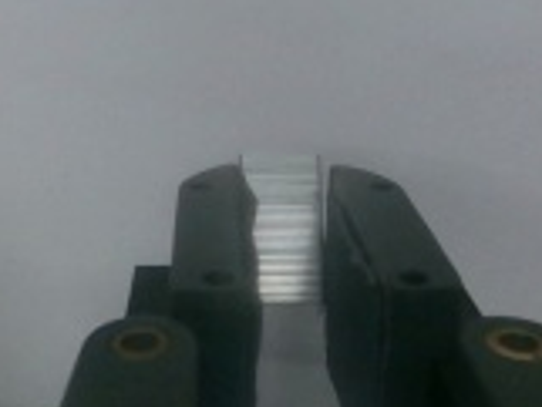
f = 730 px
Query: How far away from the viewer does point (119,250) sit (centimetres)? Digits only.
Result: 13.1
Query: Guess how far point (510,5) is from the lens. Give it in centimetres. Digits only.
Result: 15.4
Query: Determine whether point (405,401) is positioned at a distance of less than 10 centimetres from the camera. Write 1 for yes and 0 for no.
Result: 1
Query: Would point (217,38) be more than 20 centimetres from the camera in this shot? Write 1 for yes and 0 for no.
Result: 0
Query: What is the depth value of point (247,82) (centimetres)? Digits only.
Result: 14.6
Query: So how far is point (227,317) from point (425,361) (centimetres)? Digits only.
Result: 2.0
